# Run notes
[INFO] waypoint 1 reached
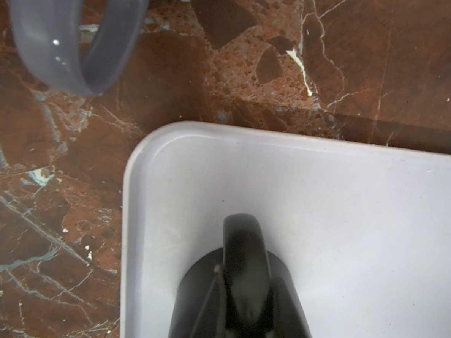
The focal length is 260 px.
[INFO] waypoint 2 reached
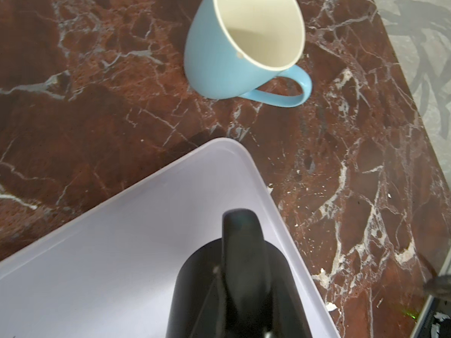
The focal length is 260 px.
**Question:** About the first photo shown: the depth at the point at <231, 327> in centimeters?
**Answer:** ~7.5 cm

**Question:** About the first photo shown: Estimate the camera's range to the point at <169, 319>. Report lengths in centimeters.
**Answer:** ~18.4 cm

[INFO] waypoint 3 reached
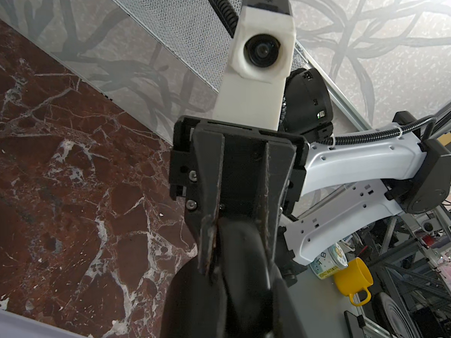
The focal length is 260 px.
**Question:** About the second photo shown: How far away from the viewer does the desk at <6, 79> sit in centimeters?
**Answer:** ~20.2 cm

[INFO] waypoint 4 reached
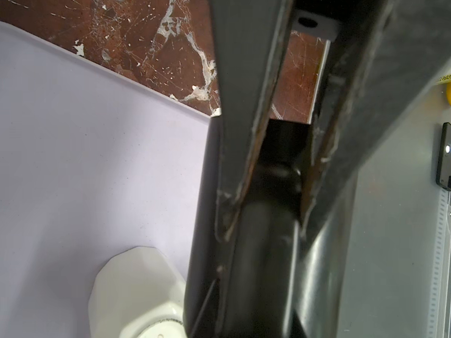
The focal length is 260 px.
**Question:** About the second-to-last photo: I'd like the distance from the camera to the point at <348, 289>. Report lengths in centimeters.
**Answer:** ~78.1 cm

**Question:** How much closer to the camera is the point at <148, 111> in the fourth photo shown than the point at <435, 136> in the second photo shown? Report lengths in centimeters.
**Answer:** 24.9 cm

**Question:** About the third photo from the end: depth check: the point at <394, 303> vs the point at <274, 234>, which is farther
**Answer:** the point at <394, 303>

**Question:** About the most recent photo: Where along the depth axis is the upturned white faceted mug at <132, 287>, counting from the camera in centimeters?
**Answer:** ~21.4 cm

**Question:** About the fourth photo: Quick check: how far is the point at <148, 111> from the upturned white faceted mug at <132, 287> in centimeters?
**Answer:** ~16.5 cm

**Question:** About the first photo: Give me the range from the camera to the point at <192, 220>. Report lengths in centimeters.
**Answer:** ~16.0 cm

